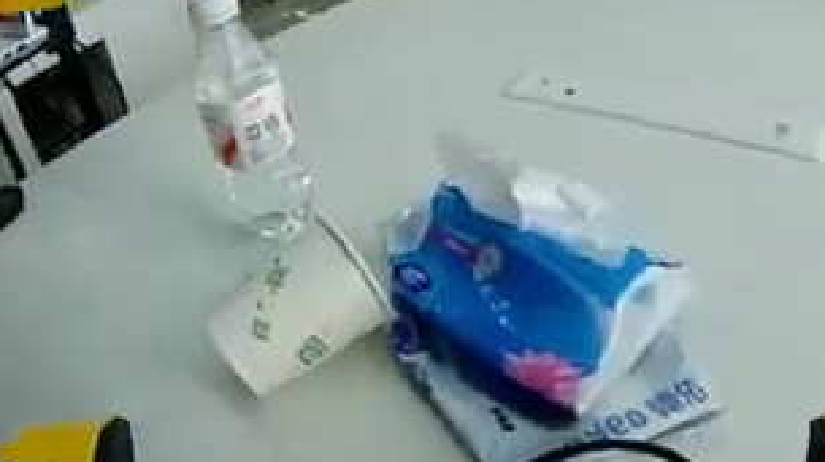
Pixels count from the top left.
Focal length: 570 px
Can you tell whether the paper cup is broader than 40 mm?
(A) Yes (B) No
(A)
I'd like the distance from the camera to the white power strip.
(A) 930 mm (B) 98 mm (C) 207 mm (D) 439 mm
(D)
Depth estimate for the white cap, please.
(A) 166 mm (B) 327 mm (C) 233 mm (D) 118 mm
(B)
Work out how far the paper cup is from the camera's viewpoint.
(A) 464 mm (B) 267 mm
(B)
